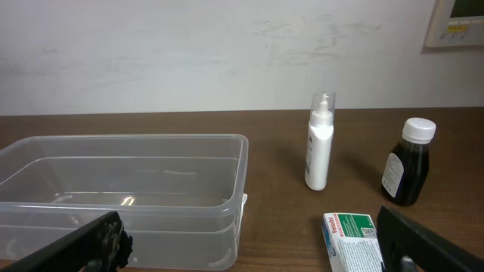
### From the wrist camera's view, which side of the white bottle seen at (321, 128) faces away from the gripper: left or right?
Right

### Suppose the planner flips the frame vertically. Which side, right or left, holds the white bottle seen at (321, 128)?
Right

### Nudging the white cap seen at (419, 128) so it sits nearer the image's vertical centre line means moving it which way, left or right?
Left

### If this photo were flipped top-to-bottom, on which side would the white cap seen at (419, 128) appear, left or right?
Right

